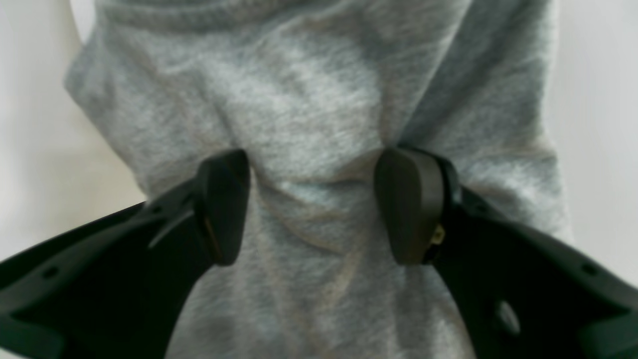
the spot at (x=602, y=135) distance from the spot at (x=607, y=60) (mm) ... 26
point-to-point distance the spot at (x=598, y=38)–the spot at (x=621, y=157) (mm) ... 44
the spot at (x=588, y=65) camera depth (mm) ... 94
